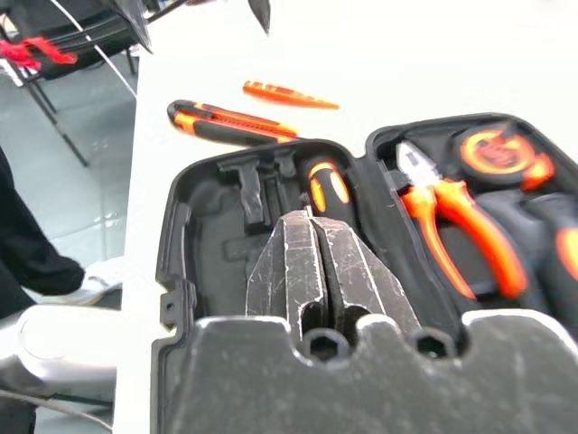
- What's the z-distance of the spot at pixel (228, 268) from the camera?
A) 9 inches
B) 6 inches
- A)
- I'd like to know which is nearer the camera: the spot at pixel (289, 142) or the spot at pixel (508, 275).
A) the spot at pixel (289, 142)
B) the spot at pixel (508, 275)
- B)
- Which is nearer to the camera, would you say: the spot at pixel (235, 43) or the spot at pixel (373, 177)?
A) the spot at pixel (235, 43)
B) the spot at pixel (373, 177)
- B)
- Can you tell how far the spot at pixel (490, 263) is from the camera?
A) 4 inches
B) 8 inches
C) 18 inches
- B)
